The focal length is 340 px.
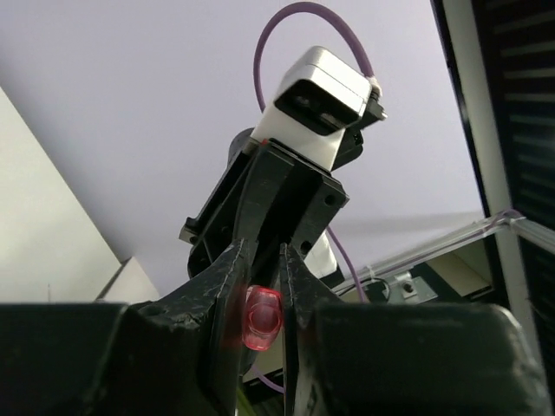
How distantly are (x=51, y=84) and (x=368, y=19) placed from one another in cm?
67.3

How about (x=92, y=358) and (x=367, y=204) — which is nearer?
(x=92, y=358)

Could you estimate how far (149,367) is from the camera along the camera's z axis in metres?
0.044

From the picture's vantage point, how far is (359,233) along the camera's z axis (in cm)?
84.4

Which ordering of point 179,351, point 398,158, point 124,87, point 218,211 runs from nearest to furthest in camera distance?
point 179,351
point 218,211
point 124,87
point 398,158

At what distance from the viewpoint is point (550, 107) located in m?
1.918

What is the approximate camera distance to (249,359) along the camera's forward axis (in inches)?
7.29

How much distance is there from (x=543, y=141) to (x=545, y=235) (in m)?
1.774

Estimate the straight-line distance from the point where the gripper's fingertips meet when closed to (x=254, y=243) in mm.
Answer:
52

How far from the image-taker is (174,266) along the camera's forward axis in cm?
87.0

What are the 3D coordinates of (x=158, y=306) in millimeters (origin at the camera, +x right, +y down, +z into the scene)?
(-27, 22, 77)

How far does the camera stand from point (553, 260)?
242.5cm

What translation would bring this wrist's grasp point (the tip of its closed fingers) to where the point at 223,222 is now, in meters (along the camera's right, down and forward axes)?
(-0.029, -0.009, 0.072)

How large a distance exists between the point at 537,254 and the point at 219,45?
2.835 metres

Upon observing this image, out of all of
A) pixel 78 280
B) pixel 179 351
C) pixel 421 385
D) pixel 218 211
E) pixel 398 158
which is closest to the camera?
pixel 421 385

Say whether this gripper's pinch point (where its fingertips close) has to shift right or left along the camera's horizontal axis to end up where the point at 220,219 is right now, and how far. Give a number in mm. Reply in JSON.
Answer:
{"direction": "left", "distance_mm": 31}

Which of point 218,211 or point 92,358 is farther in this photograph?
point 218,211

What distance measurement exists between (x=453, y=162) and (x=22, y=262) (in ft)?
2.926

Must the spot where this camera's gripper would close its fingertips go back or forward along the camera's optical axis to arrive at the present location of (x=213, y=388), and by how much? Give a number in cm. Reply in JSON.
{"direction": "back", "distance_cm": 7.9}

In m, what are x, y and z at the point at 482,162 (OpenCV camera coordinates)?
(1.485, -0.352, 2.445)

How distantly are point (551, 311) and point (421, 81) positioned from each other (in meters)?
2.867

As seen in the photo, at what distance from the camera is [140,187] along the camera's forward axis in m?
0.795

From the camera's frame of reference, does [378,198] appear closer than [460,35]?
Yes

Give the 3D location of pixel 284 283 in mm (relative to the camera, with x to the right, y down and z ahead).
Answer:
(2, 20, 96)

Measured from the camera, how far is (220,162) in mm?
790

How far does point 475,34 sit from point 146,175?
2.336 metres

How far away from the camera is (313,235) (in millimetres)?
213
